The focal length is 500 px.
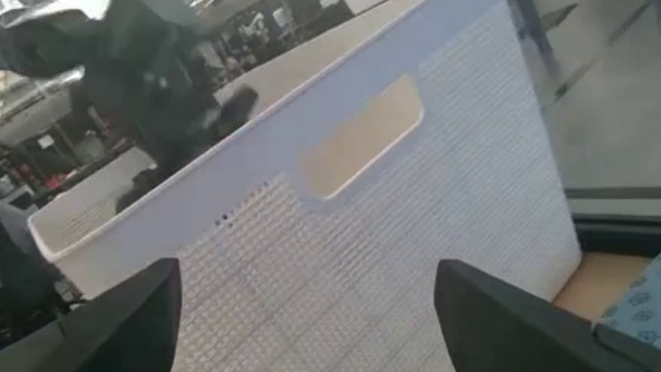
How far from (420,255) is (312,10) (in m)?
3.766

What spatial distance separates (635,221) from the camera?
353 mm

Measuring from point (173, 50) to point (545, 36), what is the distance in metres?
3.276

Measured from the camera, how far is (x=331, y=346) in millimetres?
241

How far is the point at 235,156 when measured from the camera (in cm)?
20.3

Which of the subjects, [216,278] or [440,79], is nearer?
[216,278]

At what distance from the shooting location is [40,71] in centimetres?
44.9

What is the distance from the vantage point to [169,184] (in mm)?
188

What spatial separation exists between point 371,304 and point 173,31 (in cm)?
29.5

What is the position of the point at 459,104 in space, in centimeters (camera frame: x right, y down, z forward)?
(6.8, -4.4, 28.0)

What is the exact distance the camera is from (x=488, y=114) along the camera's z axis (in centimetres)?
29.5

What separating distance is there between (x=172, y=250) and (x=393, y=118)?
0.269 meters

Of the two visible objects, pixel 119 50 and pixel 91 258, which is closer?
pixel 91 258

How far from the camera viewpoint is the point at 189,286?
19.7 centimetres

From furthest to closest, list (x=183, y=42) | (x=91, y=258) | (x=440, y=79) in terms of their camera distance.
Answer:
1. (x=183, y=42)
2. (x=440, y=79)
3. (x=91, y=258)

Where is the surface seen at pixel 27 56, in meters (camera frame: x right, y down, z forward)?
(-0.295, -0.127, 0.454)

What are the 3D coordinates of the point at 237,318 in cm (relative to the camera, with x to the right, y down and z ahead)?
(-4.1, 5.7, 21.1)

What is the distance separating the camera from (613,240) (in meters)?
0.353

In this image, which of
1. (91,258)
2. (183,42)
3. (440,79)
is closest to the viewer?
(91,258)

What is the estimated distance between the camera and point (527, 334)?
8.0 centimetres

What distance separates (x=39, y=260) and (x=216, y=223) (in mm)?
566

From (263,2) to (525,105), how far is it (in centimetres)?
394.3

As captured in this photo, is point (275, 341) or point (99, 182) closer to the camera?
point (275, 341)
